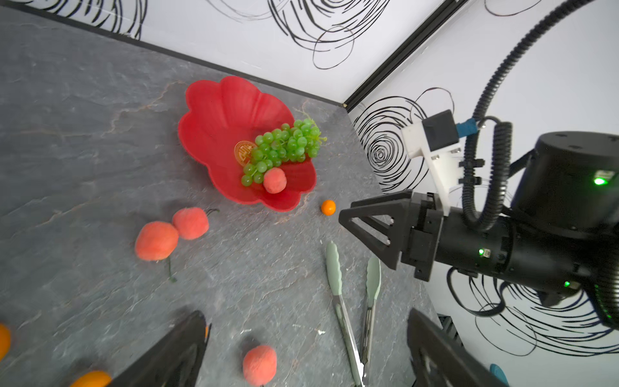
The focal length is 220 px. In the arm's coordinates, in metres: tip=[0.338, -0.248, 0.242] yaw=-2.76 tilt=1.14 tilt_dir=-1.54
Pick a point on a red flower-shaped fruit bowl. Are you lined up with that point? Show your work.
Red flower-shaped fruit bowl: at (233, 113)
Where the gripper would land if lowered vertically: (184, 334)
Gap right in the image ≈ -0.008 m, after correcting for the viewing angle (in raw pixels, the point is right of the landing spot)
Gap up in the image ≈ 0.345 m
Image right, in the arm's axes = (cos(yaw), sin(yaw)) = (cos(-2.76), sin(-2.76)) = (-0.928, -0.372)
Image up, in the arm's axes = (-sin(yaw), cos(yaw)) = (0.372, -0.928)
Move = gap right · image right + gap up · image up = -0.008 · (-0.928, -0.372) + 0.345 · (0.372, -0.928) = (0.136, -0.317) m
Target = tip + move = (0.338, -0.248) + (0.136, -0.317) = (0.474, -0.565) m
Distance to move = √(0.136² + (-0.317)²) = 0.345 m
Lined up (within 0.02 m)? 0.345 ≥ 0.02, so no
